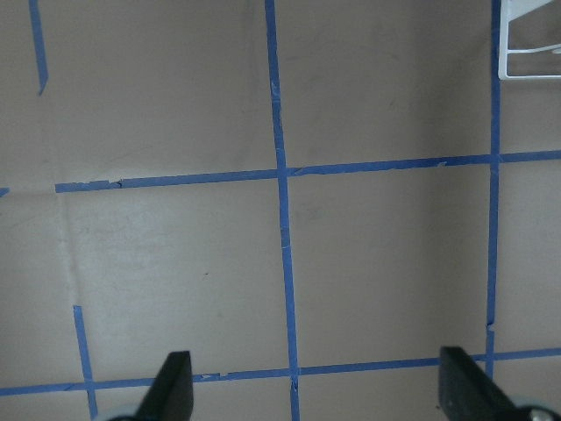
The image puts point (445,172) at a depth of 45.6 cm.
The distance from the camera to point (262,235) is 46.4 cm.
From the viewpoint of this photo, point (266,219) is 46.1 cm away.
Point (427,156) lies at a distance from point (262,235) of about 20.4 cm.
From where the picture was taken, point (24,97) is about 43.2 cm away.
